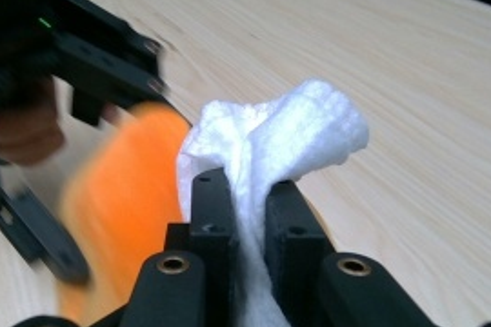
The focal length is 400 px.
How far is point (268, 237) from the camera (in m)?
0.084
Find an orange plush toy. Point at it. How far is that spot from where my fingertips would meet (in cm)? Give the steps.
Where the fingertips would meet: pixel (231, 195), depth ≈ 11.2 cm
Orange plush toy: pixel (119, 209), depth ≈ 10.7 cm
Forward = object depth − fingertip depth = 10.7 − 11.2 = -0.5 cm
Right of the fingertips ≈ -3.1 cm
Down from the fingertips ≈ 0.4 cm
Straight-line distance = √(forward² + right² + down²) = √((-0.5)² + (-3.1)² + 0.4²) = 3.2 cm
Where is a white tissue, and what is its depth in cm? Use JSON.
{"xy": [273, 140], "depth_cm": 9.6}
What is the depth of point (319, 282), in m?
0.068
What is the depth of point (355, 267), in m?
0.068
